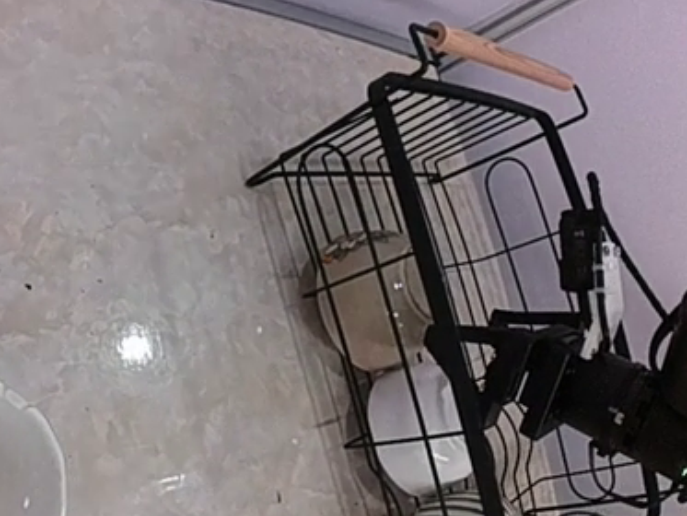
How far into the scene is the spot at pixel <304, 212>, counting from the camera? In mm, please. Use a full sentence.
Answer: The camera is separated from the spot at pixel <304, 212> by 539 millimetres.
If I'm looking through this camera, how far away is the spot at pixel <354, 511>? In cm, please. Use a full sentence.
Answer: Along the camera's viewing axis, the spot at pixel <354, 511> is 48.9 centimetres out.
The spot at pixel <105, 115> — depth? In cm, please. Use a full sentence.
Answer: From the lens, the spot at pixel <105, 115> is about 42.8 centimetres away.
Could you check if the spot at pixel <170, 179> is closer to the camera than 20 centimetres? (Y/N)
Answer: N
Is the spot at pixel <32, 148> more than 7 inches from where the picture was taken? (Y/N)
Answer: Y
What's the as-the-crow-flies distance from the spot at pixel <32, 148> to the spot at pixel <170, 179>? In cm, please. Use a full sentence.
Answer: As the crow flies, the spot at pixel <32, 148> to the spot at pixel <170, 179> is 10.7 centimetres.
